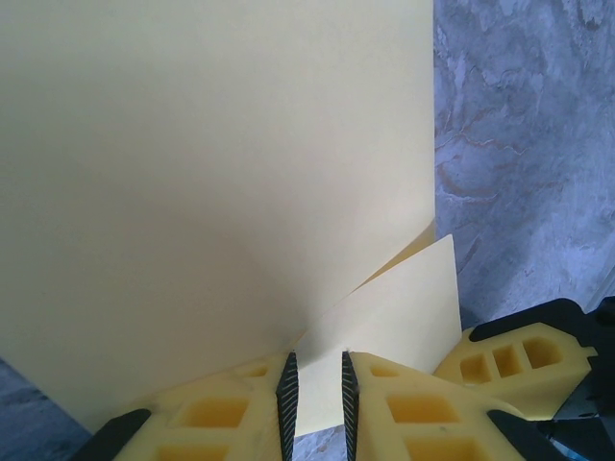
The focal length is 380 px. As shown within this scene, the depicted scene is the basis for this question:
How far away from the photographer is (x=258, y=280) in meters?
0.08

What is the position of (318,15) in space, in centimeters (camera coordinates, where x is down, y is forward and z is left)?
(-4.0, 7.0, -0.1)

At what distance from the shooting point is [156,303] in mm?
65

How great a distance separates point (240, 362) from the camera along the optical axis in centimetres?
8.3

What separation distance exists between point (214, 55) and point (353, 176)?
0.138ft

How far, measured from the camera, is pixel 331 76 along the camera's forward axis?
7.6cm

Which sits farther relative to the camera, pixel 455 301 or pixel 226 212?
pixel 455 301

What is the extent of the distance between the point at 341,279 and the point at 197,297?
0.04m

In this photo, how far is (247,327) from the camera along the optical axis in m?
0.08

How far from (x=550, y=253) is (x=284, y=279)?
211mm

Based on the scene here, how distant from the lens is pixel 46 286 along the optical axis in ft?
0.17

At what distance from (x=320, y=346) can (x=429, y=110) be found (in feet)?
0.23

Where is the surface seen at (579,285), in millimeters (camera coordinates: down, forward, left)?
(48, 330, -237)

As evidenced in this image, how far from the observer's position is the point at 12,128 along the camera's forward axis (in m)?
0.05

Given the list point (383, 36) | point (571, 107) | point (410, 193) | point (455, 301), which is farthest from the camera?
point (571, 107)

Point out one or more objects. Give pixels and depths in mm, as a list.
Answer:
- sheet (211, 173): 65 mm

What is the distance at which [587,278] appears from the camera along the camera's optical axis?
34.5cm

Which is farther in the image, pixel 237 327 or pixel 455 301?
pixel 455 301
